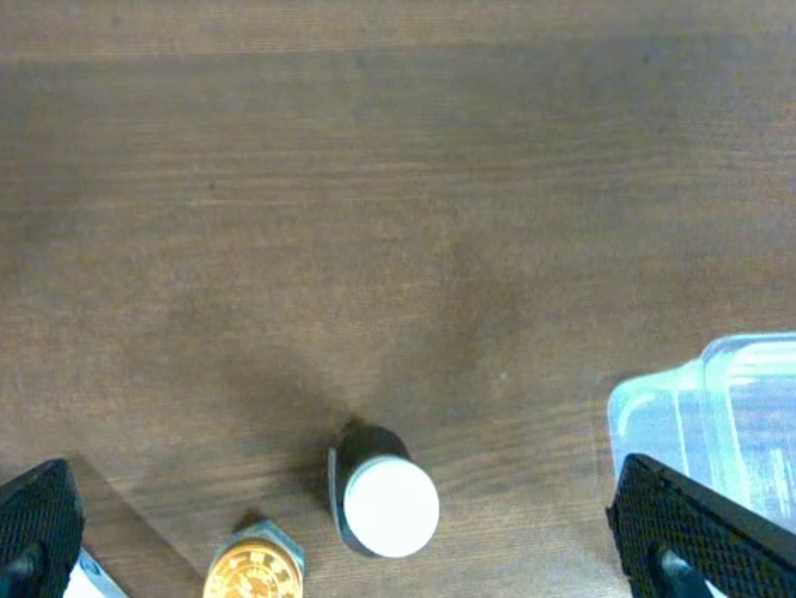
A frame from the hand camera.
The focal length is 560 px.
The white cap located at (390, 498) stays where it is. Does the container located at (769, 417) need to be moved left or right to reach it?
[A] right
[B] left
B
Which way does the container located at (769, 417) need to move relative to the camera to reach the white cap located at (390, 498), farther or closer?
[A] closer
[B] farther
A
